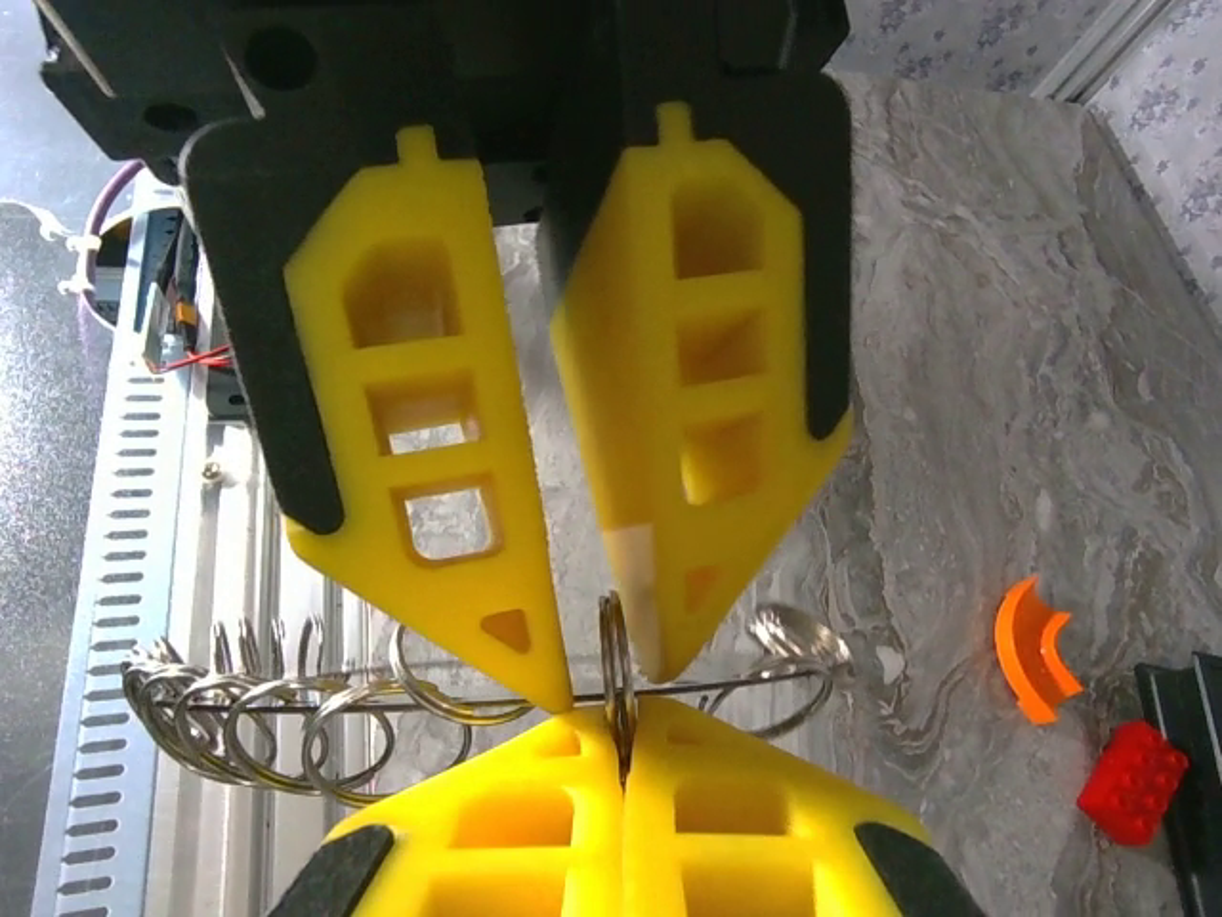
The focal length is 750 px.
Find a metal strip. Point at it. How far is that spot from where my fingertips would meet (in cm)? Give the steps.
Where the fingertips would meet: at (622, 741), depth ≈ 9.3 cm
Metal strip: at (100, 803), depth ≈ 31.8 cm
Forward = object depth - fingertip depth = 31.8 - 9.3 = 22.5 cm
Right of the fingertips ≈ -22.2 cm
Down from the fingertips ≈ 11.3 cm
Distance = √(forward² + right² + down²) = √(22.5² + (-22.2)² + 11.3²) = 33.6 cm
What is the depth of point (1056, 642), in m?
0.472
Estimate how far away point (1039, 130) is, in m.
0.722
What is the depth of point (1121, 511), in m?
0.534
